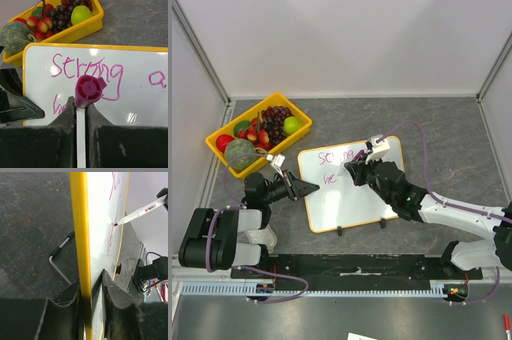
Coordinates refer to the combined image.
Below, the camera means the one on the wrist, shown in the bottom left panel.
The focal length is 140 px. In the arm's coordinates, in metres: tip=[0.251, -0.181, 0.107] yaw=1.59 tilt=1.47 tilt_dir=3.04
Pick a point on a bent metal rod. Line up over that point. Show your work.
Bent metal rod: pixel (56, 251)
Where the gripper would land: (40, 293)
Error right in the image: about 0.013 m
Error up in the image: about 0.080 m
Image right, in the arm's axes = (cos(yaw), sin(yaw)) = (cos(1.59), sin(1.59)) = (-0.019, 1.000)
Image up, in the arm's axes = (-sin(yaw), cos(yaw)) = (-1.000, -0.019)
Move = error right * image right + error up * image up = 0.013 * (-0.019, 1.000) + 0.080 * (-1.000, -0.019) = (-0.080, 0.011) m
New position = tip + move = (0.251, -0.181) + (-0.080, 0.011) = (0.171, -0.170) m
Distance to move = sqrt((-0.080)^2 + 0.011^2) = 0.081 m
Lined up to begin with (within 0.02 m)? 0.081 >= 0.02, so no
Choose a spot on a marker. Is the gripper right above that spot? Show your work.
Marker: pixel (146, 208)
Where the gripper would land: (40, 293)
Error right in the image: about 0.031 m
Error up in the image: about 0.084 m
Image right, in the arm's axes = (cos(yaw), sin(yaw)) = (cos(1.59), sin(1.59)) = (-0.019, 1.000)
Image up, in the arm's axes = (-sin(yaw), cos(yaw)) = (-1.000, -0.019)
Move = error right * image right + error up * image up = 0.031 * (-0.019, 1.000) + 0.084 * (-1.000, -0.019) = (-0.085, 0.029) m
New position = tip + move = (0.251, -0.181) + (-0.085, 0.029) = (0.166, -0.152) m
Distance to move = sqrt((-0.085)^2 + 0.029^2) = 0.090 m
Lined up (within 0.02 m)? 0.090 >= 0.02, so no
